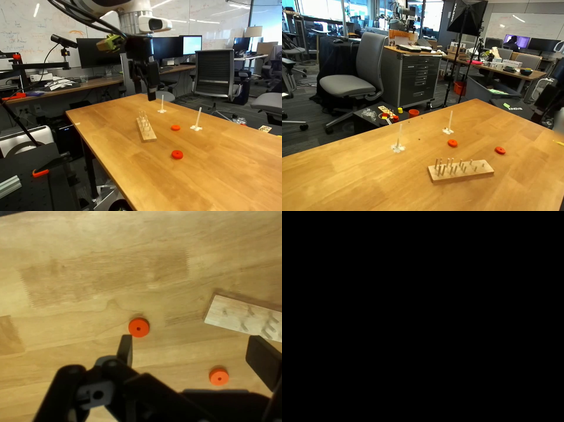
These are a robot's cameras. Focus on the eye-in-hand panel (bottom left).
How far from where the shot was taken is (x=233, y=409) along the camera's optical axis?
0.275 ft

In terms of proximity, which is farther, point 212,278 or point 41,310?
point 41,310

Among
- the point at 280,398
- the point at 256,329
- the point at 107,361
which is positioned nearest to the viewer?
the point at 280,398

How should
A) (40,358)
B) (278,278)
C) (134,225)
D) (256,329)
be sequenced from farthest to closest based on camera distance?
1. (40,358)
2. (256,329)
3. (278,278)
4. (134,225)

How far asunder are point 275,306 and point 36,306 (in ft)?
1.365

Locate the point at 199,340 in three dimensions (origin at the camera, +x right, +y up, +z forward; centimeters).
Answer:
(10.9, -4.6, 39.8)

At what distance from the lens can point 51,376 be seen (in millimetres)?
442

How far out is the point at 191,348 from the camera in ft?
1.330

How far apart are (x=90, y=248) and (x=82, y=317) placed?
0.121 m

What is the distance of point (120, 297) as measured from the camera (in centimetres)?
36.9

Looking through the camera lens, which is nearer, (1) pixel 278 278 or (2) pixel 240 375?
(1) pixel 278 278

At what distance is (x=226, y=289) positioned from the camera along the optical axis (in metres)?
0.358

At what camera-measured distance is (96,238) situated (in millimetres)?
333

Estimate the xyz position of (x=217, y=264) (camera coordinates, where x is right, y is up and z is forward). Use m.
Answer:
(0.122, 0.084, 0.342)

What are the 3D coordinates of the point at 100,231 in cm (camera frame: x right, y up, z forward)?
(-6.0, 12.8, 32.9)

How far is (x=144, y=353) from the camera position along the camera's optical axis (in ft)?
1.354

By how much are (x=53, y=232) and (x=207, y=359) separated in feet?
1.137

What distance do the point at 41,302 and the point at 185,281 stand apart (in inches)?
9.79

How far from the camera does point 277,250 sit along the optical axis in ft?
1.083

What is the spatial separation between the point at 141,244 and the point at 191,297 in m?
0.123

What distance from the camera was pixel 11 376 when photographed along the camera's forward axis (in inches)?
17.61

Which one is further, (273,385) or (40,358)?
(40,358)
